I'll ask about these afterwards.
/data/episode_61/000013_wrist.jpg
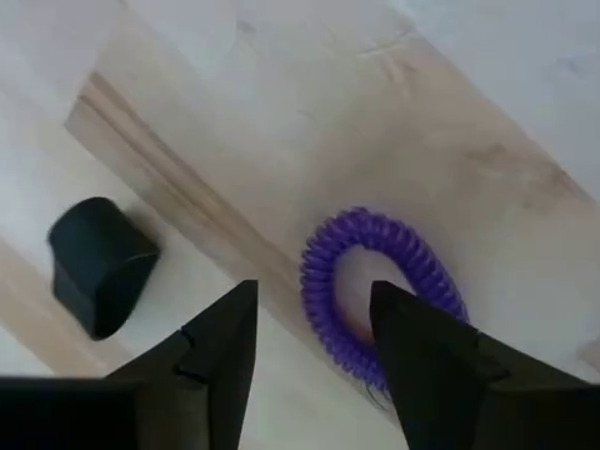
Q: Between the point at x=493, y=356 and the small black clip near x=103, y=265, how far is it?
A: 9.6 cm
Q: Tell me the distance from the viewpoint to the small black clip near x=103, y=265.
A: 10.9 cm
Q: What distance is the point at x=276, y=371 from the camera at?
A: 13.9 cm
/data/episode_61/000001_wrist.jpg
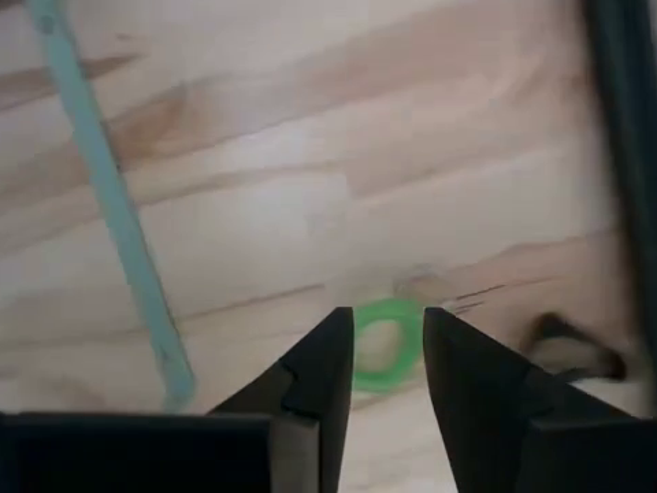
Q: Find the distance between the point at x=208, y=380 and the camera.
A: 24.5 cm
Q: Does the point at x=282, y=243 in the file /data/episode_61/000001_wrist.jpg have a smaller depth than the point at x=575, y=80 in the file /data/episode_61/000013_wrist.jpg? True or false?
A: false
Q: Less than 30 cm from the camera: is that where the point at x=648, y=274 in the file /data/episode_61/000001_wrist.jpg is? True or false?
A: true
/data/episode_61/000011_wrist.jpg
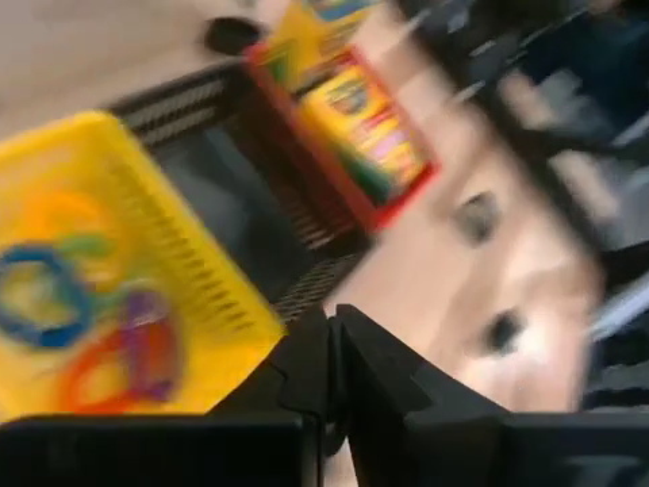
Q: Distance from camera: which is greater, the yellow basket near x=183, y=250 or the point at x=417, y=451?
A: the yellow basket near x=183, y=250
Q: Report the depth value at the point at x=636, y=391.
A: 68.5 cm
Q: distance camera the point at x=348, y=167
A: 32.1 cm
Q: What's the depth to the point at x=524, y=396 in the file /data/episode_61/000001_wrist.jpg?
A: 6.2 cm
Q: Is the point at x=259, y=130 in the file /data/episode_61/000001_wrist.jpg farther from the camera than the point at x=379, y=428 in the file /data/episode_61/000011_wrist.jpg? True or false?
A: true
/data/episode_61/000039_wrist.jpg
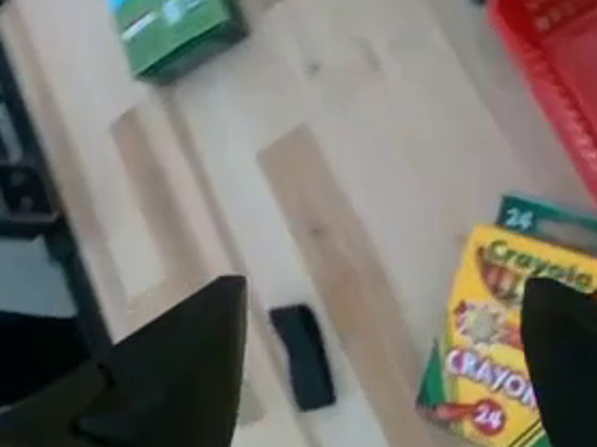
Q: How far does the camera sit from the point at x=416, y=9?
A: 37.4 cm
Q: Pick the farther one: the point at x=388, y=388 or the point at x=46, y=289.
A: the point at x=46, y=289
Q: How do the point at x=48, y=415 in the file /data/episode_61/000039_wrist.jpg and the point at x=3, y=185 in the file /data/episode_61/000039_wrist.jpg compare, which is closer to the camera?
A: the point at x=48, y=415 in the file /data/episode_61/000039_wrist.jpg
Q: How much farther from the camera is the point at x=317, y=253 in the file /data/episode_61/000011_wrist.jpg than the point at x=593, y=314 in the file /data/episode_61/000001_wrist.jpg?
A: 11.7 cm
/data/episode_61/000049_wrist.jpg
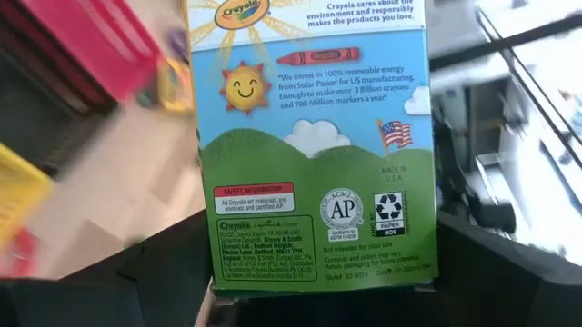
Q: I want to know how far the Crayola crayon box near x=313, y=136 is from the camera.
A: 8.7 cm
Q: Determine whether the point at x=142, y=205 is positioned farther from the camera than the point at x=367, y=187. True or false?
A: true
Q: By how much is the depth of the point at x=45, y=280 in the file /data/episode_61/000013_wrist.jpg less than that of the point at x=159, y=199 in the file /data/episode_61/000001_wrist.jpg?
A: 8.2 cm
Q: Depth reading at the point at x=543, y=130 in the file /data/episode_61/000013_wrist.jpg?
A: 10.2 cm
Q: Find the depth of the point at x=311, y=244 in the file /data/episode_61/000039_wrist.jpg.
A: 39.5 cm
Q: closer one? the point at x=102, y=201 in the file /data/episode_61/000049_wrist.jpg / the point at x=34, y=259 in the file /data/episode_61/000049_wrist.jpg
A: the point at x=34, y=259 in the file /data/episode_61/000049_wrist.jpg
